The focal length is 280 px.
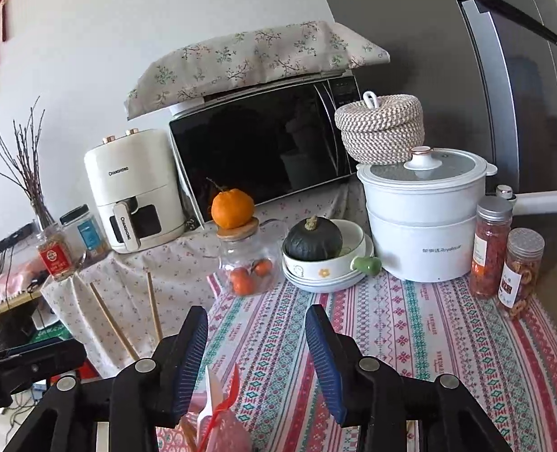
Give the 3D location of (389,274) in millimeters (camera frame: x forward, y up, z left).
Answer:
(464, -84, -199)

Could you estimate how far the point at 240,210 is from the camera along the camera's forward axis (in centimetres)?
48.9

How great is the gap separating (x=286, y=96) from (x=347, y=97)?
14.8cm

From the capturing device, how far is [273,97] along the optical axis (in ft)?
1.817

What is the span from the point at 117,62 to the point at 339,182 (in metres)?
0.797

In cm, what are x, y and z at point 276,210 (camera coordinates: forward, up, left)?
(66.9, 3.7, 0.4)

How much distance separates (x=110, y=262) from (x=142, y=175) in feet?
0.779

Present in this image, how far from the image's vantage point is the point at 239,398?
1.006 feet

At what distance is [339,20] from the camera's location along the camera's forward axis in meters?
0.759

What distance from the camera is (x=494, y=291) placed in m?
0.317

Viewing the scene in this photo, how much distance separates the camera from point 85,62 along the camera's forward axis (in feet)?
2.105

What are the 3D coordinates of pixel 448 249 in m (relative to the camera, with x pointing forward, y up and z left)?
(0.358, -0.032, -0.253)

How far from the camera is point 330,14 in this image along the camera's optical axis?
78.9 centimetres

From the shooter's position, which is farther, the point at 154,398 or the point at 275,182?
the point at 275,182

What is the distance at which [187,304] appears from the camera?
2.259ft

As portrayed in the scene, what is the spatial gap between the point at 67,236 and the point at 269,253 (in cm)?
54.3

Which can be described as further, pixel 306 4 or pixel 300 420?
pixel 306 4

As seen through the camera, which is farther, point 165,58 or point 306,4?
point 306,4

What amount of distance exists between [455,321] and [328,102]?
0.506 m

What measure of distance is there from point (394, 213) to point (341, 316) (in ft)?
0.573

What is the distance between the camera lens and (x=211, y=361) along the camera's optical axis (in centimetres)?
37.4

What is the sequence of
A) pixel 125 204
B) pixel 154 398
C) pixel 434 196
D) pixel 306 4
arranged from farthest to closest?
pixel 306 4, pixel 125 204, pixel 434 196, pixel 154 398

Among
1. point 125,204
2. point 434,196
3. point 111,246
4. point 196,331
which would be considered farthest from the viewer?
point 111,246
